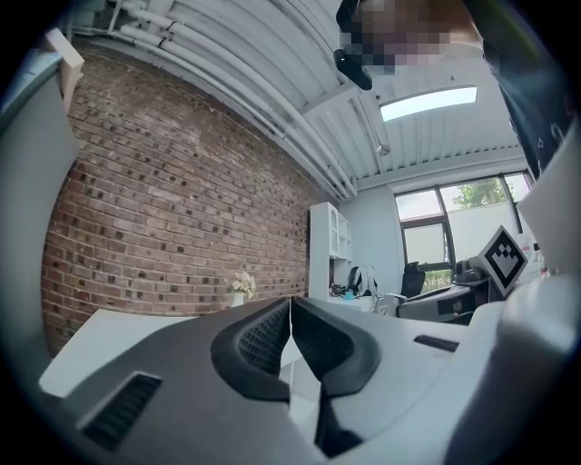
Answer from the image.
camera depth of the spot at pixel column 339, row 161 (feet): 7.3
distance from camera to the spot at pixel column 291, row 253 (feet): 5.0
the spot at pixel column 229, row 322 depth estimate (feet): 0.2
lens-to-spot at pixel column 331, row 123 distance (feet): 5.3
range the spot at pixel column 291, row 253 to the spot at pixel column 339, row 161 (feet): 6.1
